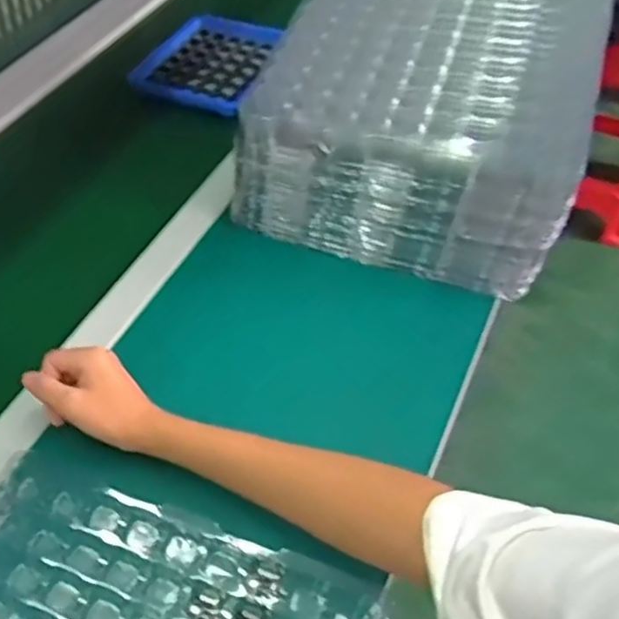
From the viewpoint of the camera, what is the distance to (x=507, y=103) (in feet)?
2.230

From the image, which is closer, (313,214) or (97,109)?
(313,214)

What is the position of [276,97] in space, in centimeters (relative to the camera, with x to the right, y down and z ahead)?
(-3.6, -20.0, 67.4)

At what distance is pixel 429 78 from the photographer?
2.314 ft

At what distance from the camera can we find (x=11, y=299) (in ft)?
2.362

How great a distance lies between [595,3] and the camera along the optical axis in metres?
0.742

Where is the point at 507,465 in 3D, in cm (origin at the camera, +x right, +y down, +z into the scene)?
(44.6, 37.2, 171.6)

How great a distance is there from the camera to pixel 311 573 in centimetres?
47.4

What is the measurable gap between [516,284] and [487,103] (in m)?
0.170

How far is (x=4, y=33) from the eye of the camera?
132.5cm

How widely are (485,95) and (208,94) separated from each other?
37.4cm

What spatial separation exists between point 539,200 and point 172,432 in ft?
1.219

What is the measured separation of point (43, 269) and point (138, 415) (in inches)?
12.35

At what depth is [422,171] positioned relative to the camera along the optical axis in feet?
2.132

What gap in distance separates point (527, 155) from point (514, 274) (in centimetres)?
11.5

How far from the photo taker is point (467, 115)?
0.670 metres

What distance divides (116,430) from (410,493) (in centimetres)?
21.3

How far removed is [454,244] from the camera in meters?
0.686

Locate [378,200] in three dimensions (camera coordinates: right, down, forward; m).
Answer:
(0.058, -0.099, 0.676)

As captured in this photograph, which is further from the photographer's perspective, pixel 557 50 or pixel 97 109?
pixel 97 109
